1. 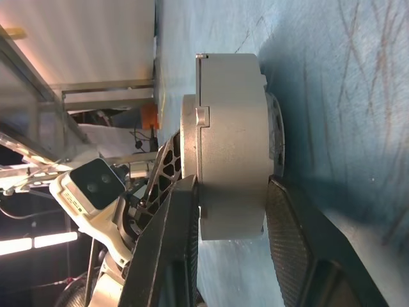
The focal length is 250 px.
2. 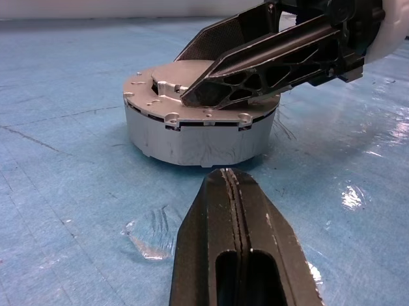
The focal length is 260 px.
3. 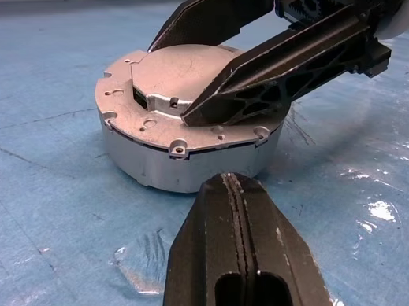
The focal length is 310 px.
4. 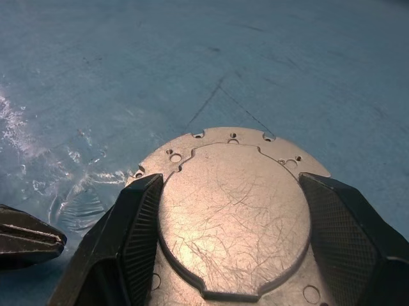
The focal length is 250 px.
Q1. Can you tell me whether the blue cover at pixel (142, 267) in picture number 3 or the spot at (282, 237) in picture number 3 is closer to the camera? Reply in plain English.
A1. From the camera's viewpoint, the closer of the blue cover at pixel (142, 267) in picture number 3 and the spot at (282, 237) in picture number 3 is the spot at (282, 237) in picture number 3.

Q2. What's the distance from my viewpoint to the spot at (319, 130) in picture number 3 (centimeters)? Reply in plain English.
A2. The spot at (319, 130) in picture number 3 sits 20.5 cm from the camera.

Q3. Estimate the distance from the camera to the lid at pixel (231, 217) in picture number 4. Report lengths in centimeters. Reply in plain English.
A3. The depth of the lid at pixel (231, 217) in picture number 4 is 9.1 cm.

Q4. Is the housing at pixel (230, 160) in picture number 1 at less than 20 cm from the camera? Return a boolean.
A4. True

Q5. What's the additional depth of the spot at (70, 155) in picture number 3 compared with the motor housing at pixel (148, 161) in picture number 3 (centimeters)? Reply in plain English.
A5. Depth-wise, the spot at (70, 155) in picture number 3 exceeds the motor housing at pixel (148, 161) in picture number 3 by 3.4 cm.

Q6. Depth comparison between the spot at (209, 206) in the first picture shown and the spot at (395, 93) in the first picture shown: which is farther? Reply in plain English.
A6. Of the two, the spot at (209, 206) in the first picture shown and the spot at (395, 93) in the first picture shown, the farther is the spot at (209, 206) in the first picture shown.

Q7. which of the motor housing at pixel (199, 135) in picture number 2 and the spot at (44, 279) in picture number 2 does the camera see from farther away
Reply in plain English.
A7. Ranking the motor housing at pixel (199, 135) in picture number 2 and the spot at (44, 279) in picture number 2 by depth, the farther comes out as the motor housing at pixel (199, 135) in picture number 2.

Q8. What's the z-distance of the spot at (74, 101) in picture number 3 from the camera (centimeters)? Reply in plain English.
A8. From where the picture was taken, the spot at (74, 101) in picture number 3 is about 21.7 cm away.

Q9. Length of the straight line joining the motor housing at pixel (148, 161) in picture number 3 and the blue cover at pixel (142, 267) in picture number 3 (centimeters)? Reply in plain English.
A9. A string stretched from the motor housing at pixel (148, 161) in picture number 3 to the blue cover at pixel (142, 267) in picture number 3 would measure 4.2 cm.

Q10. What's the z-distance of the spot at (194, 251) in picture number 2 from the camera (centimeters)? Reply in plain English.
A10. The spot at (194, 251) in picture number 2 appears at a camera distance of 6.2 cm.

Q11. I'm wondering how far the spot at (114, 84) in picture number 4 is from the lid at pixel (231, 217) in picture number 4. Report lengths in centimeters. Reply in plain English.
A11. The estimated distance from the spot at (114, 84) in picture number 4 to the lid at pixel (231, 217) in picture number 4 is 17.0 cm.

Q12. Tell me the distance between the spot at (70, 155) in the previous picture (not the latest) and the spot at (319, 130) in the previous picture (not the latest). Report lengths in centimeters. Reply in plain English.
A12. In the real scene, the spot at (70, 155) in the previous picture (not the latest) and the spot at (319, 130) in the previous picture (not the latest) are separated by 15.4 cm, point to point.

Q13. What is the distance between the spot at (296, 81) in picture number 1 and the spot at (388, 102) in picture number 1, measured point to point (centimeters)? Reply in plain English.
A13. The estimated distance from the spot at (388, 102) in picture number 1 to the spot at (296, 81) in picture number 1 is 4.4 cm.

